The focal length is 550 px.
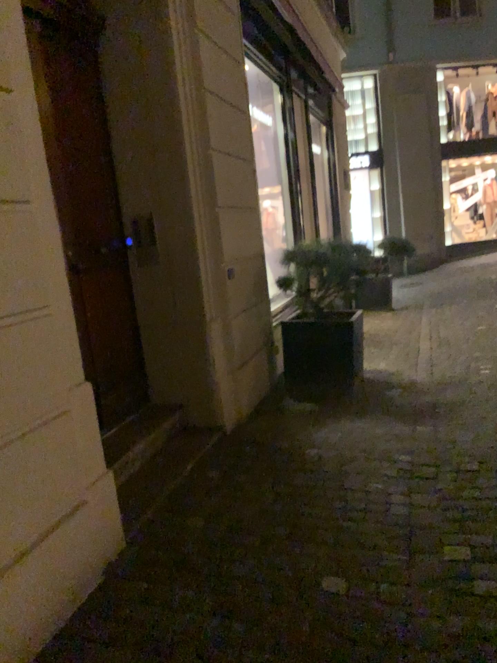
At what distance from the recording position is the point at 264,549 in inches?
90.9

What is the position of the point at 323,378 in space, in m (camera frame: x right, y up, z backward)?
(0.64, -0.45, -4.65)

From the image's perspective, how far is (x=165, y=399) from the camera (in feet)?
12.6

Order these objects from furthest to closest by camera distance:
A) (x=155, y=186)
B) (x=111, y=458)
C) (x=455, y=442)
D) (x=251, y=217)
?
(x=251, y=217)
(x=155, y=186)
(x=455, y=442)
(x=111, y=458)

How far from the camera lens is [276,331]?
15.4 ft

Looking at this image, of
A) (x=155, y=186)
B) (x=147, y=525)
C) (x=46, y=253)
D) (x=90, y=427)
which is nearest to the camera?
(x=46, y=253)

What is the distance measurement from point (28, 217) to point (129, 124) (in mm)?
1854

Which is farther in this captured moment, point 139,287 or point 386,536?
point 139,287

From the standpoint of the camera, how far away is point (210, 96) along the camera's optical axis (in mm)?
3838

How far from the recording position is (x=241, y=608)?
6.41ft

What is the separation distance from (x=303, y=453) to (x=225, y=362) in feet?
2.91

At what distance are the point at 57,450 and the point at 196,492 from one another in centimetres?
104

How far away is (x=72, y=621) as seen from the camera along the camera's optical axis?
6.41 feet

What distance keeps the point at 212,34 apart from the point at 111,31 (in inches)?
30.2

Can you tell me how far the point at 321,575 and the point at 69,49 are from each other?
312cm

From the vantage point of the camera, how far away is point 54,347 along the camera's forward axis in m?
2.06

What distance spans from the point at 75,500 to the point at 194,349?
1.74m

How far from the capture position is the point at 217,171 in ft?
12.9

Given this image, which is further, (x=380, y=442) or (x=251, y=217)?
(x=251, y=217)

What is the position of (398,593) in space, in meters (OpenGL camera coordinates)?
(0.54, -0.96, -1.98)

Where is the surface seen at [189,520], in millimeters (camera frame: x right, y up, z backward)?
(-271, -912, -2578)

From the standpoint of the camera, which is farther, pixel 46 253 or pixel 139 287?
pixel 139 287

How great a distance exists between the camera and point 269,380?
470 cm
